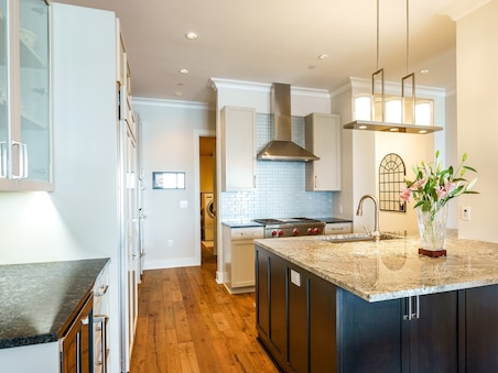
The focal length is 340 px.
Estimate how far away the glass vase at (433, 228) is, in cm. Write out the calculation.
Opposite edges: (432, 211), (434, 257)
Physical size ~ 28.8 cm
Size in pixels = sqrt((434 - 432)**2 + (257 - 211)**2) = 46 px
Distance from the camera = focal length * physical size / size in pixels = 340 * 28.8 / 46 = 212.9 cm
